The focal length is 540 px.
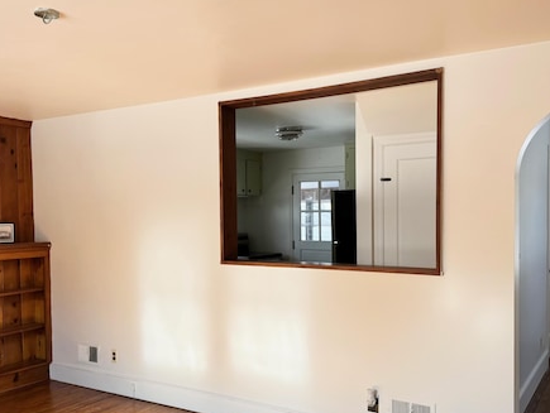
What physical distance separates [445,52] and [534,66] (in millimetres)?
449

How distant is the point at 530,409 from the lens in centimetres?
401

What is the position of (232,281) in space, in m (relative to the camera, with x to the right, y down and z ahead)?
(-0.31, 0.54, 3.86)

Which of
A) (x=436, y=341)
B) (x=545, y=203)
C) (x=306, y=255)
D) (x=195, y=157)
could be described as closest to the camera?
(x=436, y=341)

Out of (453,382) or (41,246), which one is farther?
(41,246)

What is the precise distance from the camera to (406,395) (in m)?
3.18

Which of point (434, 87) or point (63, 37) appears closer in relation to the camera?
point (63, 37)

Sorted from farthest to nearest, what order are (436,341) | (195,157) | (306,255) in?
(306,255) > (195,157) > (436,341)

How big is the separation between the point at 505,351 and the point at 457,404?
1.37ft

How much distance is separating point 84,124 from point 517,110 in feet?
11.1

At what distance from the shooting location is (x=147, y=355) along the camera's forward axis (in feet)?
13.9

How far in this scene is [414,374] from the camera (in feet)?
10.4

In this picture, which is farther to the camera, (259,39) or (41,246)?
(41,246)

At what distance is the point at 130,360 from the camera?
4.34 meters

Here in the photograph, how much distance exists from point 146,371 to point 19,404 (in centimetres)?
102

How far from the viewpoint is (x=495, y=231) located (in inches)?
116

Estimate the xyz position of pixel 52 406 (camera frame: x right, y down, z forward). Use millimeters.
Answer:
(-1752, 1572, 4119)

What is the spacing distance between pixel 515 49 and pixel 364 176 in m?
1.43

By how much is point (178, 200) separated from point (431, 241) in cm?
189

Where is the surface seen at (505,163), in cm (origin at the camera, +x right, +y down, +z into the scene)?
(123, -23, 293)

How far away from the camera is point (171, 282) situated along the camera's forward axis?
4.13 meters

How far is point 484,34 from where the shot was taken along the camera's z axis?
2.70m

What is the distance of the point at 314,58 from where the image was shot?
3.07 m
